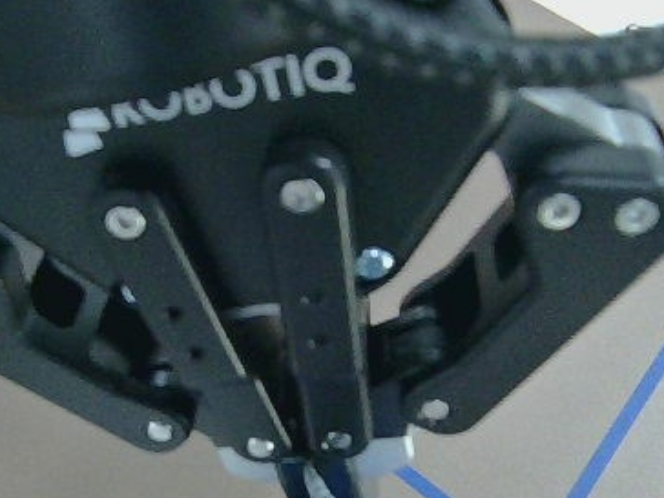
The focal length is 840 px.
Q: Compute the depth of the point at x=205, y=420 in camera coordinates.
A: 15.6 centimetres.
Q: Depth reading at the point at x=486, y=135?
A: 11.7 centimetres.
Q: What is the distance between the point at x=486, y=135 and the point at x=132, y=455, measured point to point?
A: 44.5 centimetres.
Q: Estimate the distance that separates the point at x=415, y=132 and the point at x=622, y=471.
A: 48.9 centimetres.
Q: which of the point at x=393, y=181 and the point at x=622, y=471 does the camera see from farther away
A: The point at x=622, y=471.
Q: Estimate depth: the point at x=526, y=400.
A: 56.3 centimetres.
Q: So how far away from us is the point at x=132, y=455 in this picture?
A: 51.2 centimetres.
